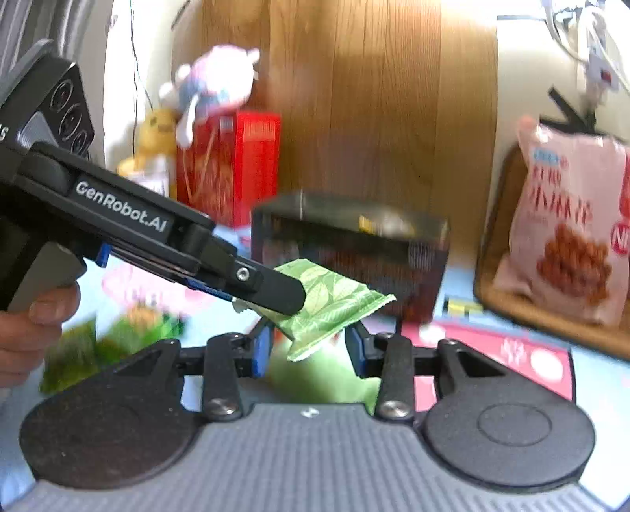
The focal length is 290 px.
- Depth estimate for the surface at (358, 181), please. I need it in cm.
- Roughly 48.2cm
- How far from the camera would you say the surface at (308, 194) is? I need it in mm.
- Roughly 406mm
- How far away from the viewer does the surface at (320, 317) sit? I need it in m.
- Roughly 0.132m
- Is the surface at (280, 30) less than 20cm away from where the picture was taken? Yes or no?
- No
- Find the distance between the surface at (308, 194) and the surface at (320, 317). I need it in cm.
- Roughly 29.4cm
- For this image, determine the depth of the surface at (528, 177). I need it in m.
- Roughly 0.294m
